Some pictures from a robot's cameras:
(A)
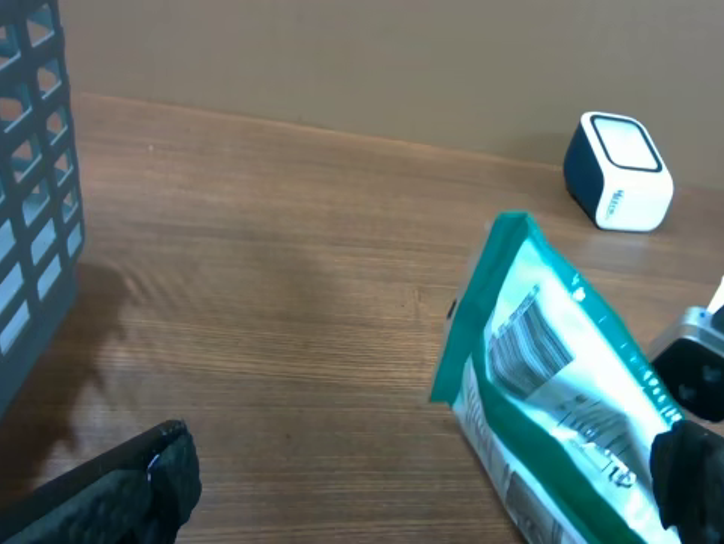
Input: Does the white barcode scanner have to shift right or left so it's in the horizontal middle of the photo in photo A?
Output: left
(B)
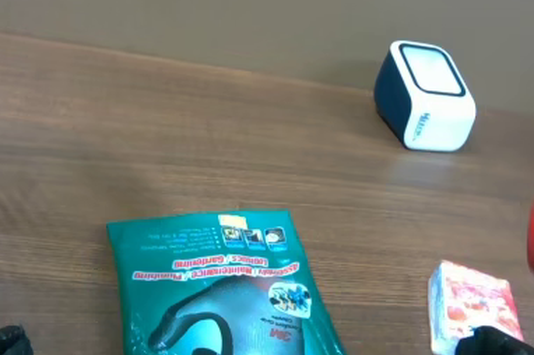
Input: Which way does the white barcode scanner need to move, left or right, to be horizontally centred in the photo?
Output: left
